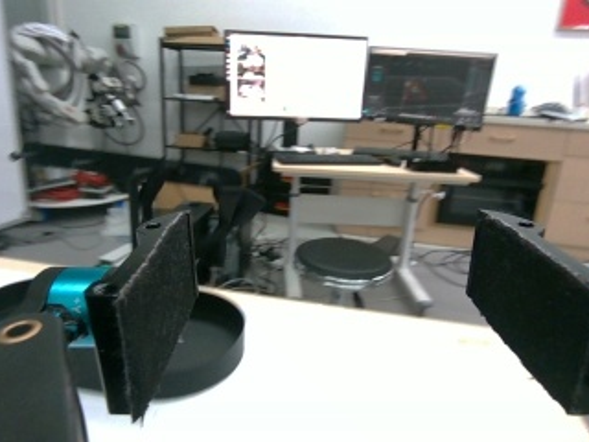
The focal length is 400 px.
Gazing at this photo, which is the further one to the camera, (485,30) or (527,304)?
(485,30)

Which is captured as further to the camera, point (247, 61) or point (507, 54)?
point (507, 54)

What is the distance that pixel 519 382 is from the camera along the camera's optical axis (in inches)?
15.96

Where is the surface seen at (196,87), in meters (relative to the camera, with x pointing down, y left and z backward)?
(-1.068, 0.787, -3.183)

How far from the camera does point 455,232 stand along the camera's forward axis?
2.626 meters

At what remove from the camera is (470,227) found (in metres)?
2.625

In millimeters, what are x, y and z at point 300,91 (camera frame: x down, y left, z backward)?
(-572, -28, -1761)

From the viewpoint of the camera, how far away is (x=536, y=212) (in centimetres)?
248.8

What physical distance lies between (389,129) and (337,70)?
84.8 centimetres

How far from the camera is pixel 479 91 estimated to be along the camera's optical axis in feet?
5.632

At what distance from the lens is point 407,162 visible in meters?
1.660

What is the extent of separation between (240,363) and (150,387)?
0.345m

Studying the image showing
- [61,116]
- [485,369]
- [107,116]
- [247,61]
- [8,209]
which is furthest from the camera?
[107,116]

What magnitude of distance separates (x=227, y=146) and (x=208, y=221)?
1426mm

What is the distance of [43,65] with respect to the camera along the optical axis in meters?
2.577

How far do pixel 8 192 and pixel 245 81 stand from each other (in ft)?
4.985

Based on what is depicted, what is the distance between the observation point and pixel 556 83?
2728 mm
